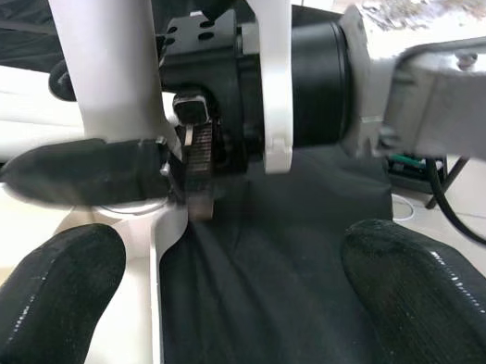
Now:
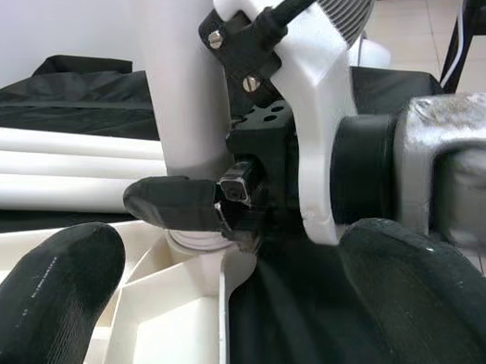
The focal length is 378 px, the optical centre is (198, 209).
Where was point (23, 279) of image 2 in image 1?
on the gripper
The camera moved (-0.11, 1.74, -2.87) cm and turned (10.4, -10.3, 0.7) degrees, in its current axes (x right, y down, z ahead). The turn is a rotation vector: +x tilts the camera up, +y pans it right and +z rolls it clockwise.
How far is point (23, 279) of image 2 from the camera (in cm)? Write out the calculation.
In image 1: it moves with the camera, so can't triangulate
Estimated depth ≈ 6.6 cm
